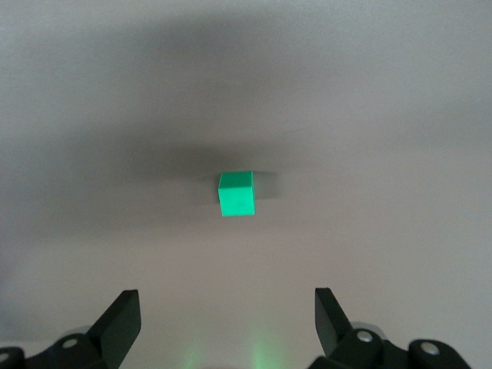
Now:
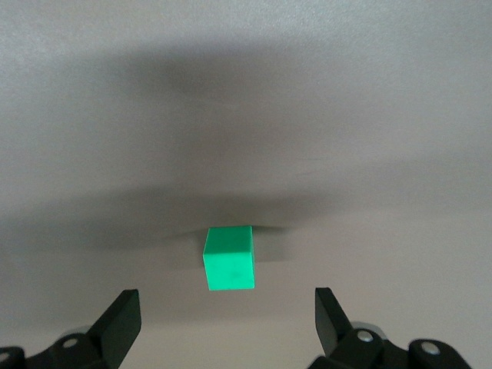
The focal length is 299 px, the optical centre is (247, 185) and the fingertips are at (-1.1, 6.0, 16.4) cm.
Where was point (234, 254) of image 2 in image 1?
[240, 188]
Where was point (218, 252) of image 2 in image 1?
[228, 187]
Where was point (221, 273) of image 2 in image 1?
[230, 202]
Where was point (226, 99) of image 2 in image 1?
[227, 64]
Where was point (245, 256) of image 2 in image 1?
[249, 187]
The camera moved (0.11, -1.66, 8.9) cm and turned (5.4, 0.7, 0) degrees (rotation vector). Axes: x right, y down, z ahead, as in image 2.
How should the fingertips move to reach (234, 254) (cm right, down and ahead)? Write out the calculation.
Same point in image 1: (240, 188)
Lens distortion: small
Corrected for the turn = (240, 188) rotated by (-5.4, -0.7, 0) degrees = (236, 216)
Shift in y = 216 - 254 = -38 px
Pixels from centre = 216 - 185 = 31 px
Depth = (focal length × move down - pixels from centre × move ahead) / shift = (299 × (-1.66) - 31 × 8.9) / (-38) = (-496.34 - 275.9) / (-38) = -772.24 / (-38) = 20.3 cm
Right of the camera = (x - centre x) × depth / focal length = (234 - 247) × 20.3 / 299 = -0.9 cm
Down from the camera = (y - centre y) × depth / focal length = (254 - 185) × 20.3 / 299 = 4.7 cm
Offset = (right, down, depth) - fingertips = (-0.9, 4.7, 20.3) - (-1.1, 6.0, 16.4) = (0.2, -1.3, 3.9) cm
Between the fingers? no
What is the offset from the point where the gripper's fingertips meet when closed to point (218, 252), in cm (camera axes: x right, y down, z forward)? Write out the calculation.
Same point in image 1: (228, 187)
Lens distortion: small
Corrected for the turn = (228, 187) rotated by (-5.4, -0.7, 0) degrees = (224, 215)
Shift in y = 215 - 252 = -37 px
Pixels from centre = 215 - 185 = 30 px
Depth = (focal length × move down - pixels from centre × move ahead) / shift = (299 × (-1.66) - 30 × 8.9) / (-37) = (-496.34 - 267) / (-37) = -763.34 / (-37) = 20.6 cm
Right of the camera = (x - centre x) × depth / focal length = (218 - 247) × 20.6 / 299 = -2.0 cm
Down from the camera = (y - centre y) × depth / focal length = (252 - 185) × 20.6 / 299 = 4.6 cm
Offset = (right, down, depth) - fingertips = (-2.0, 4.6, 20.6) - (-1.1, 6.0, 16.4) = (-0.9, -1.4, 4.2) cm
Between the fingers? no
